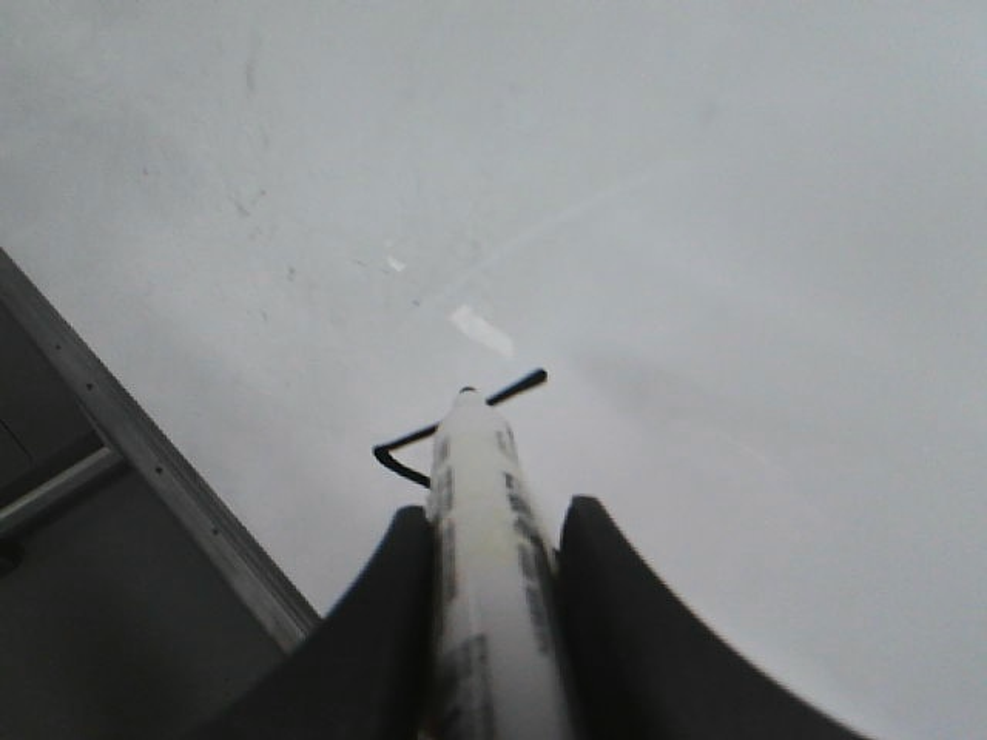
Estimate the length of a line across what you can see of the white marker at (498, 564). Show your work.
Physical size ~ 1.4 cm
Edges: (434, 566), (550, 564)
Apparent size = sqrt((550 - 434)**2 + (566 - 564)**2) = 116 px
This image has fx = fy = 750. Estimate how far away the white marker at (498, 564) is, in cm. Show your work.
Distance from the camera = focal length * physical size / apparent size = 750 * 1.4 / 116 = 9.1 cm
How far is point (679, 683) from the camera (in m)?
0.07
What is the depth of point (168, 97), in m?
0.32
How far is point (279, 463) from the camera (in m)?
0.27
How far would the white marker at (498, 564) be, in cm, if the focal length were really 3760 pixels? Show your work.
Distance from the camera = focal length * physical size / apparent size = 3760 * 1.4 / 116 = 45.4 cm
